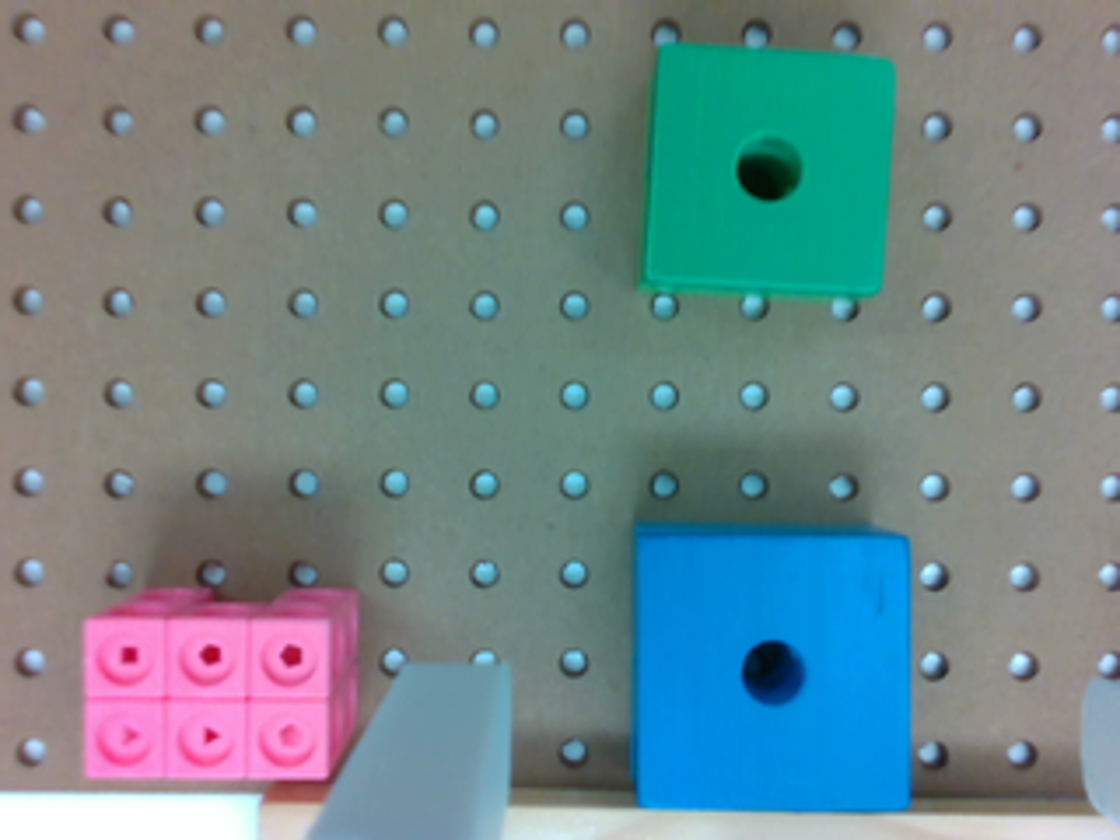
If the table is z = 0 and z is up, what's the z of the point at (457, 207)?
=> 0 centimeters
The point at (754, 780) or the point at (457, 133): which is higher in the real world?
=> The point at (754, 780)
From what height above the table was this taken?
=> 30 centimeters
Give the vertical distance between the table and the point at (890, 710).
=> 3 centimeters
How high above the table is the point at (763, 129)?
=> 3 centimeters
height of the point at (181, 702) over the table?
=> 4 centimeters
